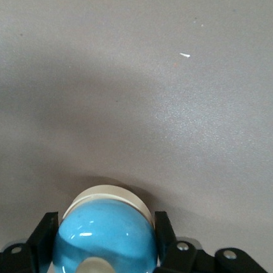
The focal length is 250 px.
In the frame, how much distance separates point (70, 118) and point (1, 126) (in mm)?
46

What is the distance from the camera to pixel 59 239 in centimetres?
13.1

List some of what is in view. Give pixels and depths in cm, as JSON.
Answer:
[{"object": "blue bell", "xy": [105, 249], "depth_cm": 12.2}]

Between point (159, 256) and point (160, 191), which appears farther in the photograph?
point (160, 191)

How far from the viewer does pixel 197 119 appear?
16.4cm

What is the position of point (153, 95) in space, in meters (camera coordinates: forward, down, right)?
(0.160, -0.027, 0.011)

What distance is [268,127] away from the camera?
0.17 metres

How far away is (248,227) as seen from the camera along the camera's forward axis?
6.96 inches

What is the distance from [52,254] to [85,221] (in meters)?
0.03

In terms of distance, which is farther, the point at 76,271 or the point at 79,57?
the point at 79,57

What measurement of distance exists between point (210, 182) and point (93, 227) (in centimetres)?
8.6

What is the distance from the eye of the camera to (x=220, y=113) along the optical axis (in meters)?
0.16

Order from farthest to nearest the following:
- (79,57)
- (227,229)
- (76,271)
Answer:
(227,229) > (79,57) > (76,271)

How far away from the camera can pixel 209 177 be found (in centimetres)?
17.0

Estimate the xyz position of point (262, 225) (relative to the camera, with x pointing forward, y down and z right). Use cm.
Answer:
(17.7, 6.2, 8.8)

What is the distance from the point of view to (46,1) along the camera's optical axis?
147 millimetres

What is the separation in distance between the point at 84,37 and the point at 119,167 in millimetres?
86

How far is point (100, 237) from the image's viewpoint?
4.87 inches
